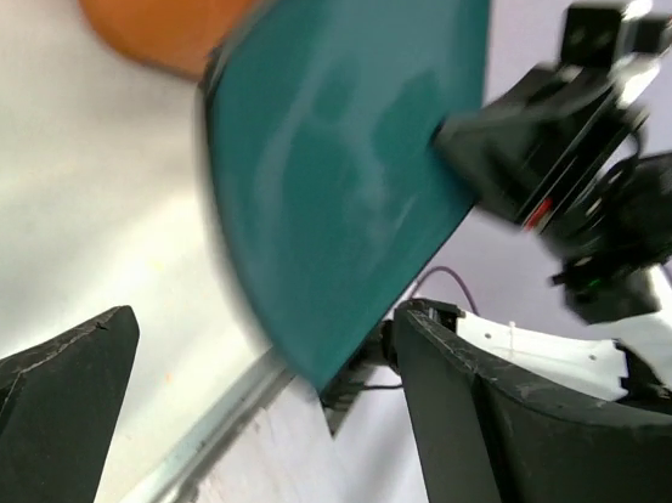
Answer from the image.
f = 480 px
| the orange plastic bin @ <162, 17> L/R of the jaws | left |
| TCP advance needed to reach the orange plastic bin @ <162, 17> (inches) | 11.6 |
